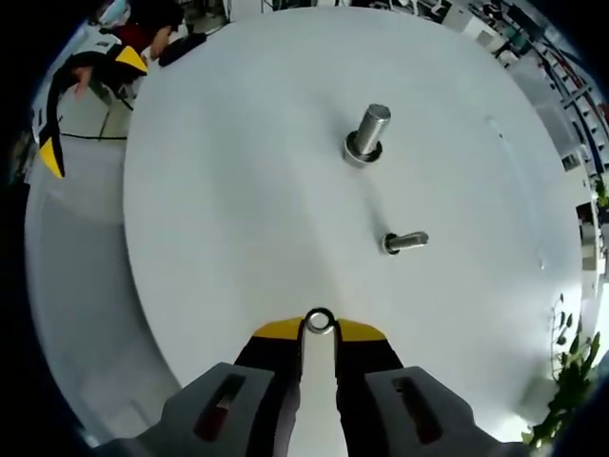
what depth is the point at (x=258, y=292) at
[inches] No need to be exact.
6 inches or so.
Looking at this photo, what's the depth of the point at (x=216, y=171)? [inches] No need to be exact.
Approximately 7 inches.
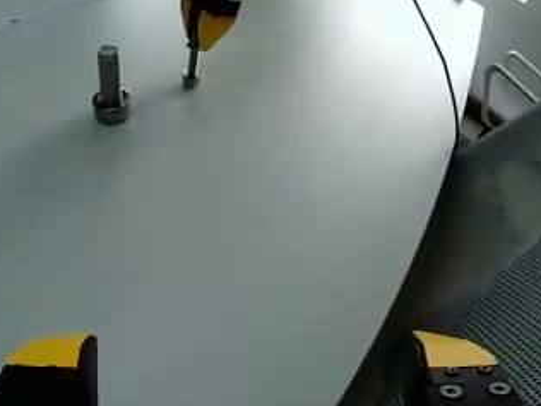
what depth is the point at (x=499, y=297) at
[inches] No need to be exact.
8 inches or so.
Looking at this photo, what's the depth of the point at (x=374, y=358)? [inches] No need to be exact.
Approximately 8 inches.
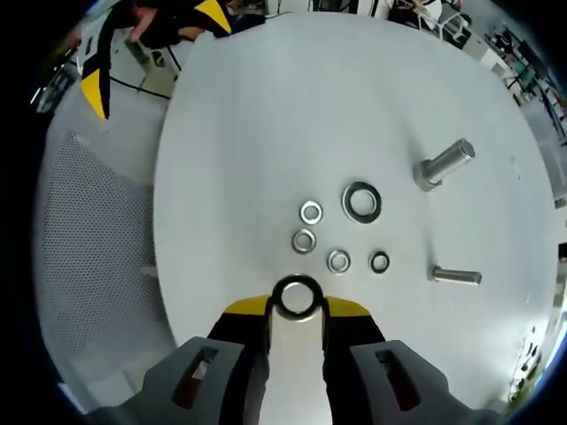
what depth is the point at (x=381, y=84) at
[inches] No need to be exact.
7 inches or so.
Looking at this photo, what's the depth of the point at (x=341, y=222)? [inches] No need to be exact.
Approximately 6 inches.
